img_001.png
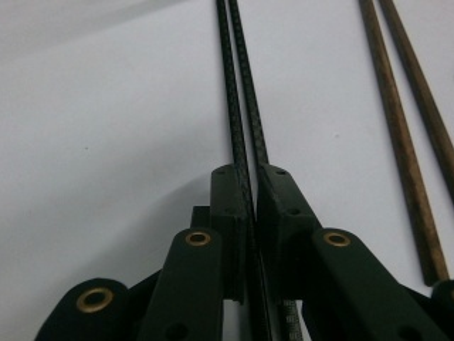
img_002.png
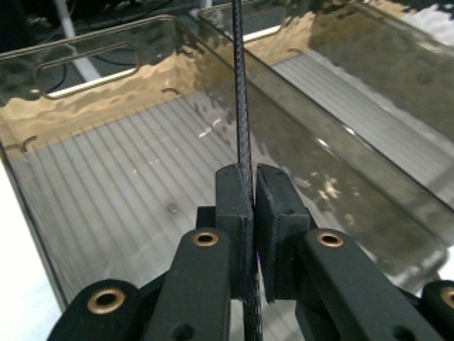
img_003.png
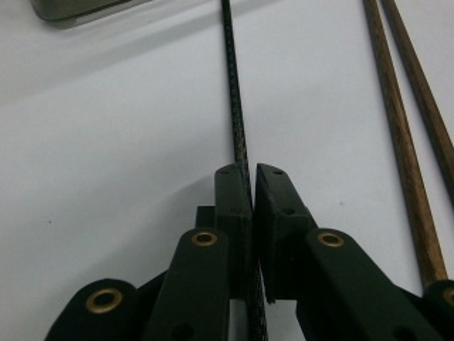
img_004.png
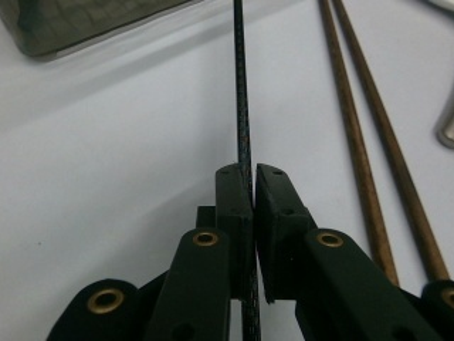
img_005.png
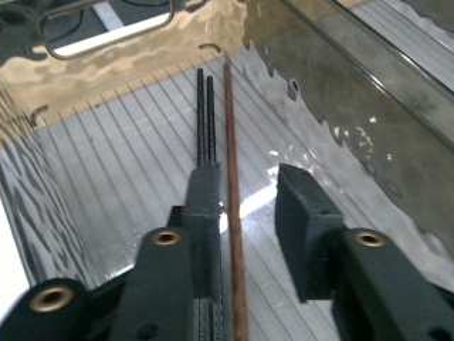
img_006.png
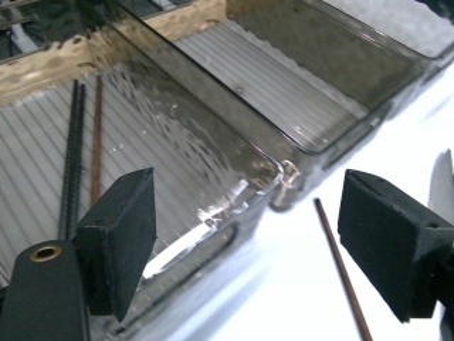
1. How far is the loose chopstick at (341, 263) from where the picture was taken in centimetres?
22.7 cm
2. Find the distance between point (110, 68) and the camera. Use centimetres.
29.4 cm
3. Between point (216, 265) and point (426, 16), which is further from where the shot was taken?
point (426, 16)
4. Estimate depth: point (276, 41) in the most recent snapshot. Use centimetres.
36.0 cm
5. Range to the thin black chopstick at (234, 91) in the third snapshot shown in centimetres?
13.7 cm
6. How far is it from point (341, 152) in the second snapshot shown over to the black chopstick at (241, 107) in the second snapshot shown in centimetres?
10.2 cm
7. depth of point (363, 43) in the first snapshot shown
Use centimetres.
16.7 cm
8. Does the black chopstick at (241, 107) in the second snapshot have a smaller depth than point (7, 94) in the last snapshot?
yes
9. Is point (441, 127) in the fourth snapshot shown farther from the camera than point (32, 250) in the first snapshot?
yes
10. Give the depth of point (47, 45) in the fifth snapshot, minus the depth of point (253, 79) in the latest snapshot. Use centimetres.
-15.7 cm
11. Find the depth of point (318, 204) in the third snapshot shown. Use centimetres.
11.8 cm
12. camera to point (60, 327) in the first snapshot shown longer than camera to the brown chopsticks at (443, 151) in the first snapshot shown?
no
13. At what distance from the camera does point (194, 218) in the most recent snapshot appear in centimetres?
23.4 cm
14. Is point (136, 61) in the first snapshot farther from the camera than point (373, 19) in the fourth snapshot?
no
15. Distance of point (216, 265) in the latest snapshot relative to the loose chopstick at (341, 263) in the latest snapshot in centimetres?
9.2 cm
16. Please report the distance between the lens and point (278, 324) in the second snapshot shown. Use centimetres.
18.7 cm
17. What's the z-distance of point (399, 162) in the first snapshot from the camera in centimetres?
13.6 cm
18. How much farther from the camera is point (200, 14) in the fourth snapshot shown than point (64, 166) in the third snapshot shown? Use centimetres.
7.0 cm
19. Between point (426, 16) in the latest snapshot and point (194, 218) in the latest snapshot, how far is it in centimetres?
37.6 cm
